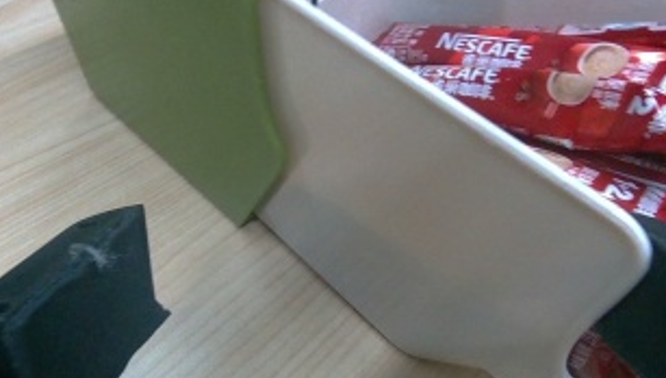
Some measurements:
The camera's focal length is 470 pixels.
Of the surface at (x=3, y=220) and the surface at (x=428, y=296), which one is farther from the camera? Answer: The surface at (x=3, y=220)
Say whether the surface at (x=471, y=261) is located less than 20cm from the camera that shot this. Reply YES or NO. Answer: YES
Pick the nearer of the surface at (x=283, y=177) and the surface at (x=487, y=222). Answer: The surface at (x=487, y=222)
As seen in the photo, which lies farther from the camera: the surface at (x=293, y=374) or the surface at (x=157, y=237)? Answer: The surface at (x=157, y=237)
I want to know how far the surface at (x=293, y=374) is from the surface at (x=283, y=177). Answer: 7.1cm
